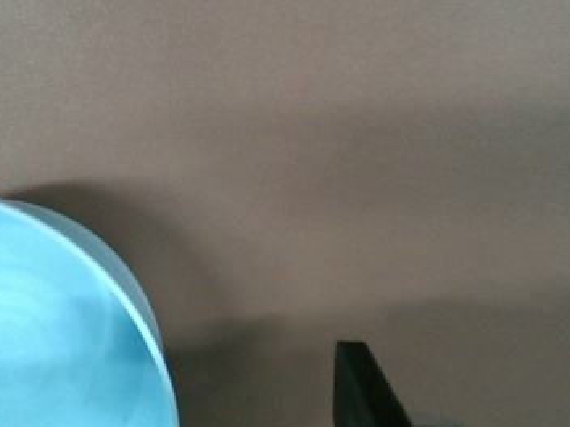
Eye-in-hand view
- lateral correction for the blue bowl located at [4, 352]: left
- end effector to the blue bowl located at [4, 352] axial: 2.5cm
